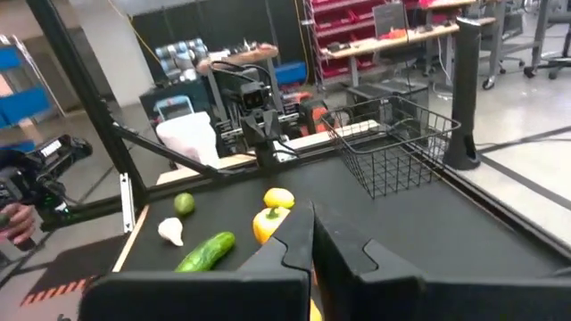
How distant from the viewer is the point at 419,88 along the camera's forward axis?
2.186m

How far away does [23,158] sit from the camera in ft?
2.331

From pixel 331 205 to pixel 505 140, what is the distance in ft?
7.327

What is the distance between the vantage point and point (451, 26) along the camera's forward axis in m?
3.124

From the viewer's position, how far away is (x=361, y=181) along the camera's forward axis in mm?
669

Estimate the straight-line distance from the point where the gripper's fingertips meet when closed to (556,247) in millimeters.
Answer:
475

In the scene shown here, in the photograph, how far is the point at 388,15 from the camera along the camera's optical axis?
3.297 meters

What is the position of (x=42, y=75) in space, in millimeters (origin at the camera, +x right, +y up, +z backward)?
(-3342, 1177, -3910)

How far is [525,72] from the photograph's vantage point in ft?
10.644

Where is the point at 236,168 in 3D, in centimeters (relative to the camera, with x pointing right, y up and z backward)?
(-14.7, -1.8, -84.0)

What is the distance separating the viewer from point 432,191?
586 millimetres

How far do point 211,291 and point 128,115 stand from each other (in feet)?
17.436

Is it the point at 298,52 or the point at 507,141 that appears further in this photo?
the point at 298,52

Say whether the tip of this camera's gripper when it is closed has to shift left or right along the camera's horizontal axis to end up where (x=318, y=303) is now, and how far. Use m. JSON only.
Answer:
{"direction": "right", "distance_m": 0.034}

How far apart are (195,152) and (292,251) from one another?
2.365 meters

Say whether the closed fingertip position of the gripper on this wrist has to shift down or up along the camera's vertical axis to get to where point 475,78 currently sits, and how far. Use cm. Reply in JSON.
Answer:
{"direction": "up", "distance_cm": 53.9}

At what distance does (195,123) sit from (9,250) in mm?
1833

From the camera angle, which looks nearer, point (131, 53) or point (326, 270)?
point (326, 270)

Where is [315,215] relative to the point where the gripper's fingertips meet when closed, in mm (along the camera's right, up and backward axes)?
(-2, 2, 18)

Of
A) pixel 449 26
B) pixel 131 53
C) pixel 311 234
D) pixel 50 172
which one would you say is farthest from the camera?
pixel 131 53

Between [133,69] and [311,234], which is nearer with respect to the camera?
[311,234]

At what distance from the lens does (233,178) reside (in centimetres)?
79.8

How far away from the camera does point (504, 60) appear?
3.690m

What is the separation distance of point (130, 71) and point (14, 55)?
53.61 inches

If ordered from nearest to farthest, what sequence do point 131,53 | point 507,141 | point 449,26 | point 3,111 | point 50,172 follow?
point 50,172 < point 507,141 < point 449,26 < point 3,111 < point 131,53

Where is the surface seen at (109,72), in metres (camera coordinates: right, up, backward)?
(-2.853, 1.424, -4.596)

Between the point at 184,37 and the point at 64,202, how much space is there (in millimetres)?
4242
